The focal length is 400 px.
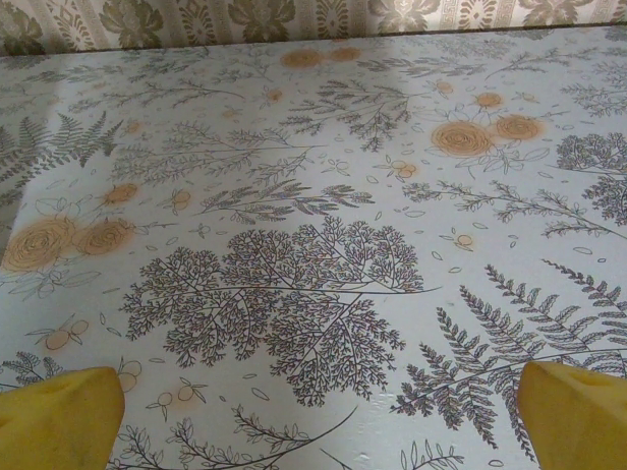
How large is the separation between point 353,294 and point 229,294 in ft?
0.21

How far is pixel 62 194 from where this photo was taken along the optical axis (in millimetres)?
273

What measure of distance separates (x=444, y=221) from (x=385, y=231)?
0.04 meters

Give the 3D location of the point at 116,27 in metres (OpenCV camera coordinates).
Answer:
(-0.213, -0.224, 0.425)

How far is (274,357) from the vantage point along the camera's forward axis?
0.595ft

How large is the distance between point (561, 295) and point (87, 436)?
0.20 m

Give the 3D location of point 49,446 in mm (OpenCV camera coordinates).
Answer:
(-47, 38, 70)

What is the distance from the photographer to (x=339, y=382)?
0.562 feet

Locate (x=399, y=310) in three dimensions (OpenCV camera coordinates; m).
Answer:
(0.041, 0.037, 0.192)

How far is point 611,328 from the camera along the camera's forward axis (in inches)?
6.91

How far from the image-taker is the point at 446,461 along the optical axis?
0.15 meters

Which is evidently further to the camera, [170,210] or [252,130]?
[252,130]

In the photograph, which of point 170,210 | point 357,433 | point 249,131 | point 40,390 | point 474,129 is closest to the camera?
point 40,390

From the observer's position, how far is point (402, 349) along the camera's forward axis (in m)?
0.18

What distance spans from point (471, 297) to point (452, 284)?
0.036 feet

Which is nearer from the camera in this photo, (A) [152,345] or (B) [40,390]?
(B) [40,390]

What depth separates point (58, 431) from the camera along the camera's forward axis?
0.238 ft

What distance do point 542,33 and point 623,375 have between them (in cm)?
33.6

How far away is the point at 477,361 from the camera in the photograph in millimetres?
171

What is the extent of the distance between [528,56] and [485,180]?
0.18 metres

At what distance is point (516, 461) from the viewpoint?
0.477ft

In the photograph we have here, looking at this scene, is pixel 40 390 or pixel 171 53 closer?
pixel 40 390

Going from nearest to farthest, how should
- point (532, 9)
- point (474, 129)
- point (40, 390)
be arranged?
point (40, 390)
point (474, 129)
point (532, 9)
